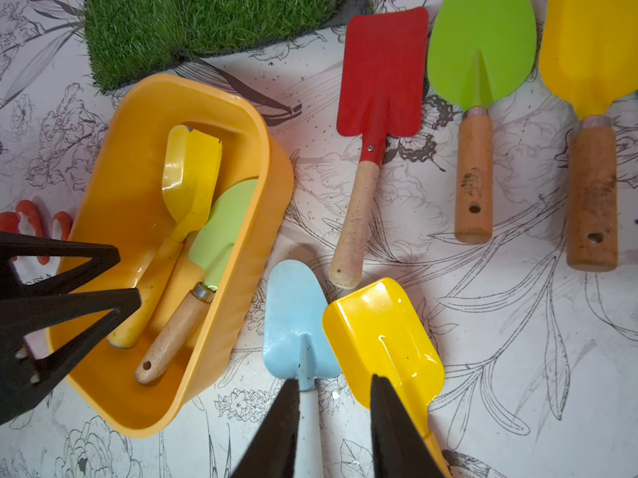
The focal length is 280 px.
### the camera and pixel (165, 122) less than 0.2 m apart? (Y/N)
N

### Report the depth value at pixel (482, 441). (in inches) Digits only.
7.2

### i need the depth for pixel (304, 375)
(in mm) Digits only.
223

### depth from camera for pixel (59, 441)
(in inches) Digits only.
13.2

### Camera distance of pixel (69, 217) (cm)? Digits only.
35.7

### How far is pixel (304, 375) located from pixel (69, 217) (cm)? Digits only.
34.2

